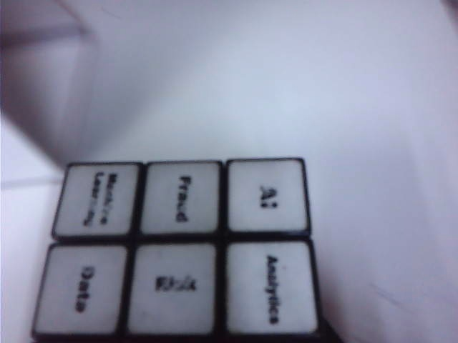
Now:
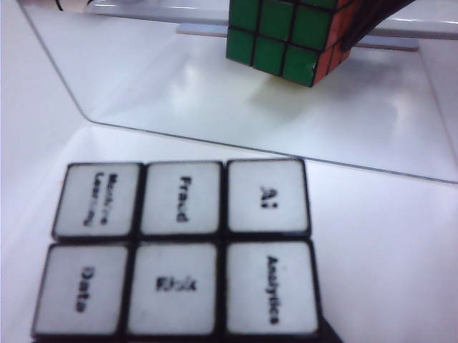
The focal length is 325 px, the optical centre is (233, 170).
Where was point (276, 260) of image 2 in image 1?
moved
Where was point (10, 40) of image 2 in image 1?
out of view
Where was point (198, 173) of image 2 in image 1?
moved
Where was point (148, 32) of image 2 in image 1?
out of view
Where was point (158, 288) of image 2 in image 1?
moved
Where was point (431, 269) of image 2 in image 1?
[36, 265]
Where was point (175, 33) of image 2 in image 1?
out of view
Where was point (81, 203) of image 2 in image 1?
moved
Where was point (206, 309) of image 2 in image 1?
moved
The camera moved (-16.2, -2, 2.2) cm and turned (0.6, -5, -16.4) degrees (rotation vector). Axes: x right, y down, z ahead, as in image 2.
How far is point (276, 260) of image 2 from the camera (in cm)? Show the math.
Same point in image 1: it moved, so can't triangulate
Depth by eye: about 6.8 cm
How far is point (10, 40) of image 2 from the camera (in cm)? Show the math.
Same point in image 1: out of view, so can't triangulate
Depth by eye: about 24.2 cm
